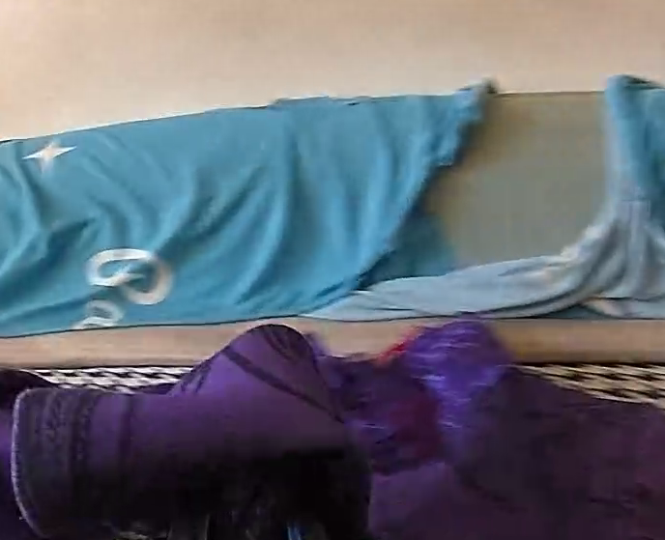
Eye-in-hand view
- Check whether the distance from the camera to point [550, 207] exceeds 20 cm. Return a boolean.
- True
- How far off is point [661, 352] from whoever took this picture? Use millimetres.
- The camera sees point [661, 352] at a depth of 443 mm.
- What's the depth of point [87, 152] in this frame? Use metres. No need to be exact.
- The depth of point [87, 152] is 0.56 m.
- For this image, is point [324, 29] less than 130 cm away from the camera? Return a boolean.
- True
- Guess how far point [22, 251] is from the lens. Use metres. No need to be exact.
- Point [22, 251] appears at a camera distance of 0.56 m.
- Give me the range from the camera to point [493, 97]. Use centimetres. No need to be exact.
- The distance between the lens and point [493, 97] is 51 cm.
